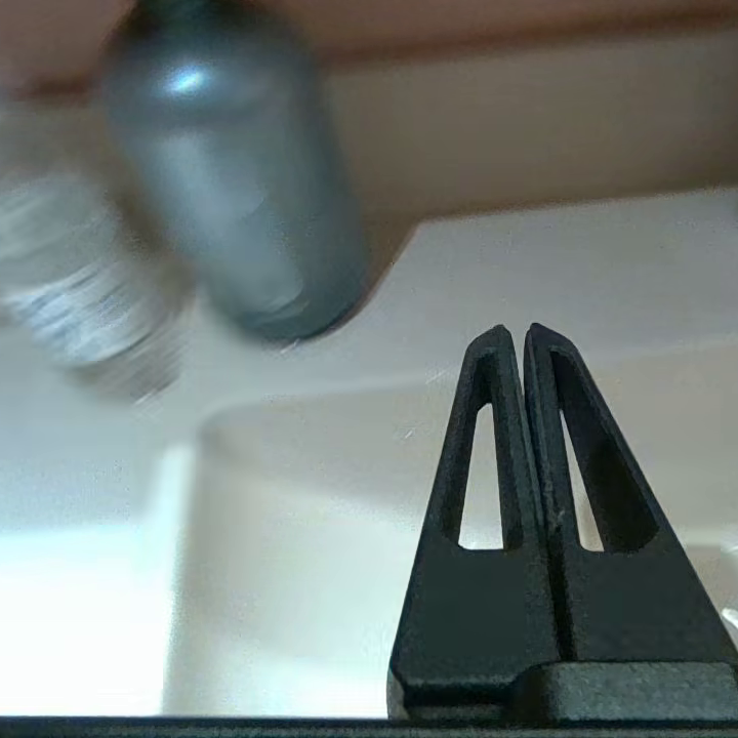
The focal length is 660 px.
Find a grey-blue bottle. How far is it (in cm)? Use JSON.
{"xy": [214, 104], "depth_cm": 23.0}
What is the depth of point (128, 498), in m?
0.346
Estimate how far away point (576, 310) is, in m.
0.331
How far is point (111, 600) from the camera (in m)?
0.312
